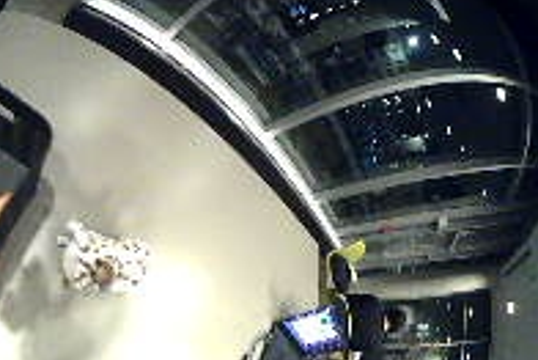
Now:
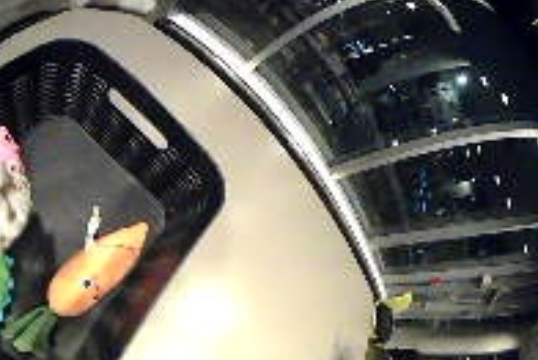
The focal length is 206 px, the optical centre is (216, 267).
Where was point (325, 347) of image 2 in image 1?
[259, 298]
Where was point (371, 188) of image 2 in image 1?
[317, 145]
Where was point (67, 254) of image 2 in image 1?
out of view
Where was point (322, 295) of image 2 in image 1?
[245, 243]
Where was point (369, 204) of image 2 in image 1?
[315, 161]
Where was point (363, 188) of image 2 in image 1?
[307, 145]
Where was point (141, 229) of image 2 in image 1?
[6, 196]
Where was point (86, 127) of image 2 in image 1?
out of view
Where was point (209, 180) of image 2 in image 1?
[46, 134]
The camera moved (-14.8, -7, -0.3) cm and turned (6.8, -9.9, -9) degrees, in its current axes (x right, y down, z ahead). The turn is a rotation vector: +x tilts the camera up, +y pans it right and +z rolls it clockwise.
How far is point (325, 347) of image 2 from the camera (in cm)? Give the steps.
In image 1: (259, 298)
Lens distortion: too large to triangulate
Estimated depth: about 66.8 cm
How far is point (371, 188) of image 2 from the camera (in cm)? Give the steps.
In image 1: (317, 145)
Lens distortion: too large to triangulate
Estimated depth: about 207.4 cm
